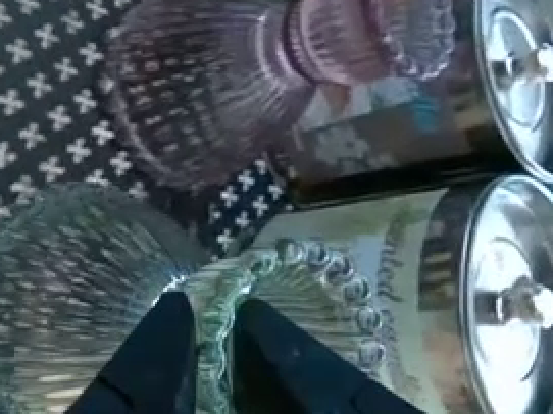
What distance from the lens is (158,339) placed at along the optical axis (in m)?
0.084

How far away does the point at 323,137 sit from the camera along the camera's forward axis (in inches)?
9.32

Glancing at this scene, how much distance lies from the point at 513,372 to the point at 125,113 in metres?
0.131

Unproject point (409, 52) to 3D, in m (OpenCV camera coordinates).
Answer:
(0.032, -0.038, 0.172)

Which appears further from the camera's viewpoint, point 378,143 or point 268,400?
point 378,143

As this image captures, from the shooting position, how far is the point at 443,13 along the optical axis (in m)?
0.184

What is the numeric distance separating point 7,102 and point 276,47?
3.04 inches

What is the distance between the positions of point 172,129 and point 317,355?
140mm

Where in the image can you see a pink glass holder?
(268, 64)

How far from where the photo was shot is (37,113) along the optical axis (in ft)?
0.591

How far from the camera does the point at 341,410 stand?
0.069 meters

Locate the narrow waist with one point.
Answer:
(194, 282)

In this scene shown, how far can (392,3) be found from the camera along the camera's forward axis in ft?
0.557

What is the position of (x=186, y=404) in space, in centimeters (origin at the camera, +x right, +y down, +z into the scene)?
(-1.0, 2.1, 7.1)

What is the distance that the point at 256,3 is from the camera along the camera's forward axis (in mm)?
202

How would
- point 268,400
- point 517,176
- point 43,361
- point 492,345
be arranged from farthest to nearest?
point 517,176
point 492,345
point 43,361
point 268,400

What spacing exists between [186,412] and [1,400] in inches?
4.29

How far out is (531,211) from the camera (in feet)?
0.670

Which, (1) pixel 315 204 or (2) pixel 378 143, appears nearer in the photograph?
(2) pixel 378 143
